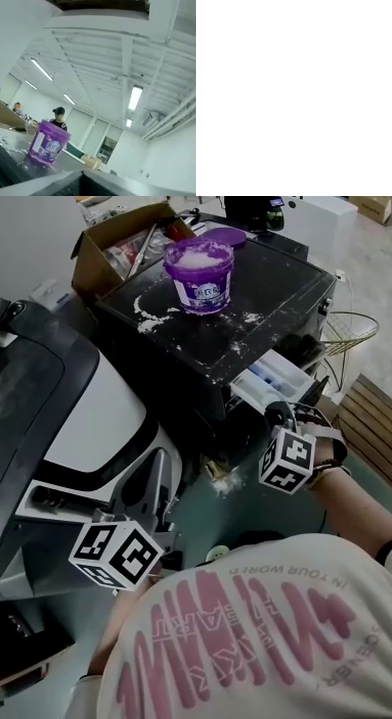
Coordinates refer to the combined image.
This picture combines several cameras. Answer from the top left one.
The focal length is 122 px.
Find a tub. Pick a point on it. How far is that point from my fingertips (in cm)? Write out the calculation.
Where the fingertips would meet: pixel (89, 168), depth ≈ 11.0 cm
Tub: pixel (48, 142), depth ≈ 49.9 cm
Ahead = object depth − fingertip depth = 49.9 − 11.0 = 38.9 cm
Right of the fingertips ≈ -14.7 cm
Down from the fingertips ≈ 7.4 cm
Distance = √(ahead² + right² + down²) = √(38.9² + (-14.7)² + 7.4²) = 42.2 cm
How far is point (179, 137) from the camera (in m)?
2.477
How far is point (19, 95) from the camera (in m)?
4.849
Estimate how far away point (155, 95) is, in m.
2.525
